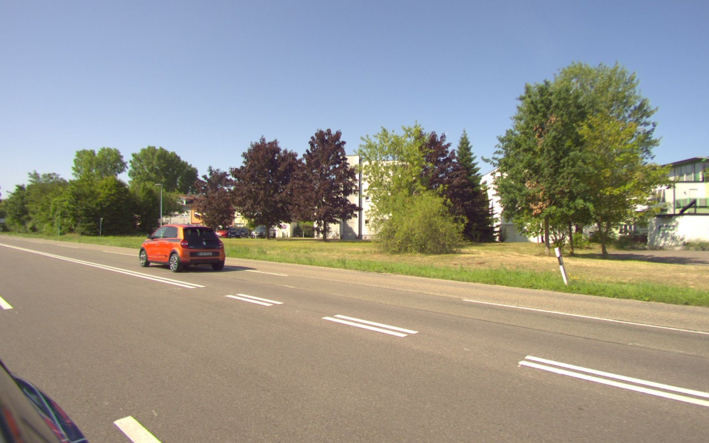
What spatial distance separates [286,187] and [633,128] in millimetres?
27903

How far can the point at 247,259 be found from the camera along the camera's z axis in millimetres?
11537

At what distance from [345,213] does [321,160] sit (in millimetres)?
5513

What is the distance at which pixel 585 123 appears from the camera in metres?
18.3

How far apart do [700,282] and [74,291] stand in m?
16.3

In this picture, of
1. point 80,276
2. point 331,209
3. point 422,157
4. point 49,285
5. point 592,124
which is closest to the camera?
point 49,285

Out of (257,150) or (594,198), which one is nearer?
(594,198)

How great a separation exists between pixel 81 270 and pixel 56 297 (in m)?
5.70

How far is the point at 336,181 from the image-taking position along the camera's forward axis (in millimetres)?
32324

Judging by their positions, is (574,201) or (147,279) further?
(574,201)

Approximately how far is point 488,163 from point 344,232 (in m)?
26.9

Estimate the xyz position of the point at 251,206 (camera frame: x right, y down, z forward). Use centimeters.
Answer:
(-1008, -146, 3714)

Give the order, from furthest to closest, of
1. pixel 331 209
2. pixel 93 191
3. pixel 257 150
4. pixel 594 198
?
pixel 93 191, pixel 257 150, pixel 331 209, pixel 594 198

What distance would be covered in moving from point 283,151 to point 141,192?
40.5 metres

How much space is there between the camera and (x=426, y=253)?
758 inches

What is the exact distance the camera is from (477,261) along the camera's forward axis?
16.3 metres

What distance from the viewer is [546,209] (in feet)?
60.1

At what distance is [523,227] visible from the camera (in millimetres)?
40445

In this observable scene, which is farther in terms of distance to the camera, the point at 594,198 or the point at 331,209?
the point at 331,209

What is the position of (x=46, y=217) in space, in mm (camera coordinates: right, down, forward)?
(-51867, -595, 63765)

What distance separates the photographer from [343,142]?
34.9 meters

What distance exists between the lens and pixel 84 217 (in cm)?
6025

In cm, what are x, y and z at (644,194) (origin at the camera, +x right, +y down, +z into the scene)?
(1341, -121, 1781)
